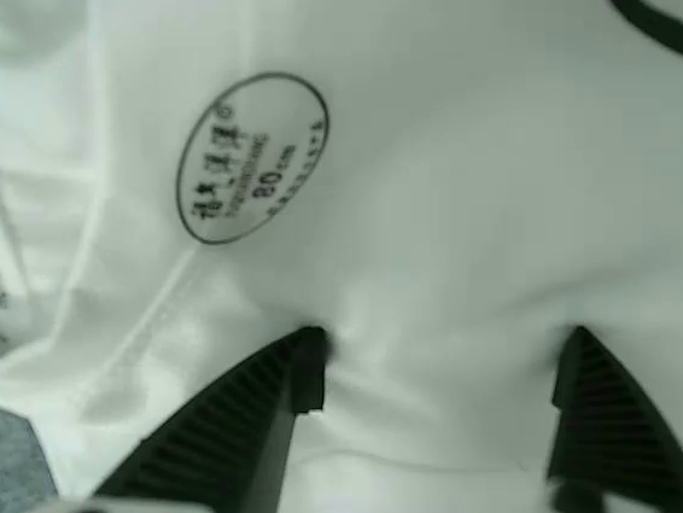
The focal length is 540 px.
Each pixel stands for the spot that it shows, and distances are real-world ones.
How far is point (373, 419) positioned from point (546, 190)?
69 mm

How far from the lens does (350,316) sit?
12.5cm

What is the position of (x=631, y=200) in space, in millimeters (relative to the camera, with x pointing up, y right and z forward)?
(11, 57, 107)

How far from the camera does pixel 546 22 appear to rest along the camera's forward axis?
0.094 m

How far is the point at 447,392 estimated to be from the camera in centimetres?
12.9

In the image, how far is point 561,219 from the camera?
11.0cm

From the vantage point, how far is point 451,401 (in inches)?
5.13

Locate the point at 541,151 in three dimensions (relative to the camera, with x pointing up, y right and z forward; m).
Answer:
(0.020, 0.038, 0.103)

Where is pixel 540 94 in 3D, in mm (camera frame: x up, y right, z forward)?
(29, 36, 98)

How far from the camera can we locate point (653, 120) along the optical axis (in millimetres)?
100

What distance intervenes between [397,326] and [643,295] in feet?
0.174

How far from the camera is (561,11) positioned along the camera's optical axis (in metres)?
0.094

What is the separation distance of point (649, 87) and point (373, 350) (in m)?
0.077

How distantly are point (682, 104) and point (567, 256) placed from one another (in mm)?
35

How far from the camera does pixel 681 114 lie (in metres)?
0.101

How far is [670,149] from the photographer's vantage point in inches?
4.03
